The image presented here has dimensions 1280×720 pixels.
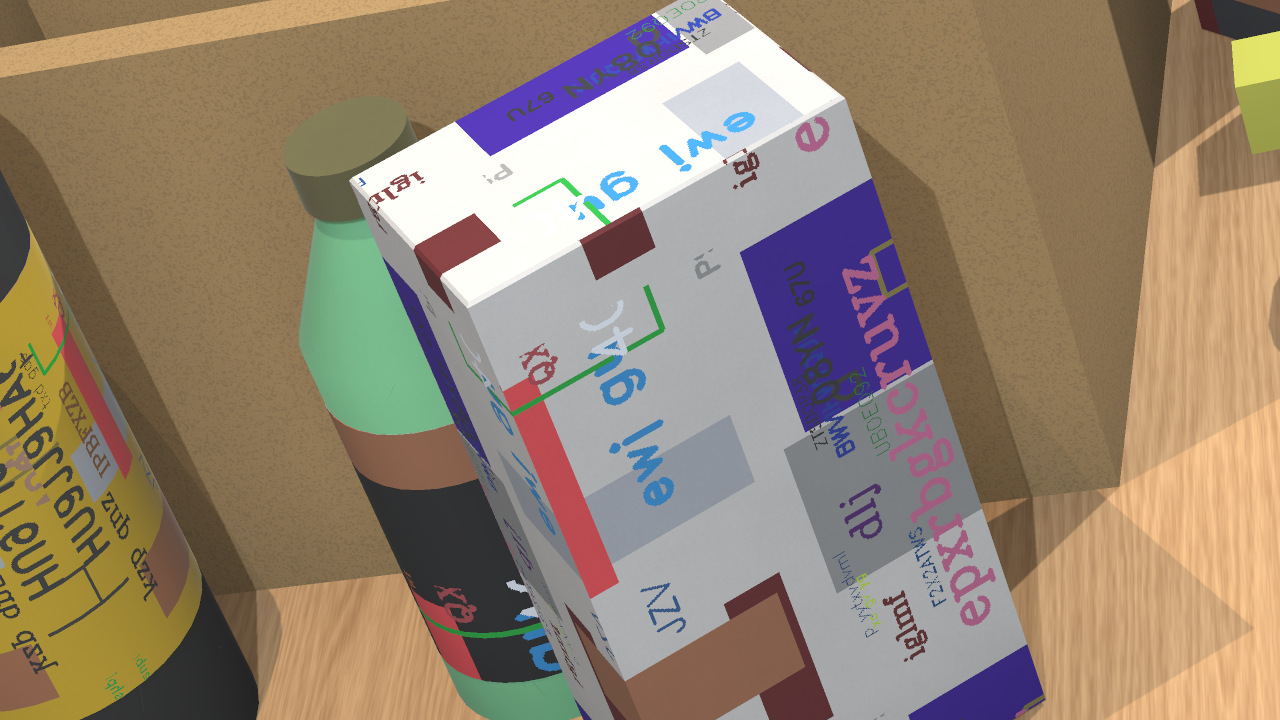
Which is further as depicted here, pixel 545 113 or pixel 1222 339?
pixel 1222 339

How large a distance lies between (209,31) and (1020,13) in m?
0.192

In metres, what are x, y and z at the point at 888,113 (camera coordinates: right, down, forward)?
(0.057, -0.057, 0.867)

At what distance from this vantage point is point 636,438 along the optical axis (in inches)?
31.11

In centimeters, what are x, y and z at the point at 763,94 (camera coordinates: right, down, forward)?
(2.6, -5.5, 78.4)

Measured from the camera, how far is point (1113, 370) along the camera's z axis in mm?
939

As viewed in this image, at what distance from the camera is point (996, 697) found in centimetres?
86.8

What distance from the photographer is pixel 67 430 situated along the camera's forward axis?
0.886 m

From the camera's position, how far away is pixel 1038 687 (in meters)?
0.873

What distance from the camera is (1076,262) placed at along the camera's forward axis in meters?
0.914

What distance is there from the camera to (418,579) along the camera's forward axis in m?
0.907

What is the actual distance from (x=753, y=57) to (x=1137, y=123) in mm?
242

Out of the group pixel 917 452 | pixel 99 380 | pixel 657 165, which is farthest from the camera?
pixel 99 380

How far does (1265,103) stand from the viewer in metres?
1.008

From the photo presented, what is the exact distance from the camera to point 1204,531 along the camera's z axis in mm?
905

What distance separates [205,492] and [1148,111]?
0.277 m

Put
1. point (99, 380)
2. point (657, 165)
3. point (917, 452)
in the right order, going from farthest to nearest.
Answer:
point (99, 380) → point (917, 452) → point (657, 165)

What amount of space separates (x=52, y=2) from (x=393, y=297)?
1.415 ft

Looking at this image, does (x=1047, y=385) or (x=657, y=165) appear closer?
(x=657, y=165)

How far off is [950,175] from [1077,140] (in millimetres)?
70

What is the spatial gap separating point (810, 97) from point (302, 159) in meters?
0.134

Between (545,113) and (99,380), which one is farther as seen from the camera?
(99,380)

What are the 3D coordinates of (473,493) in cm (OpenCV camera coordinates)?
(-3.9, 3.1, 88.0)
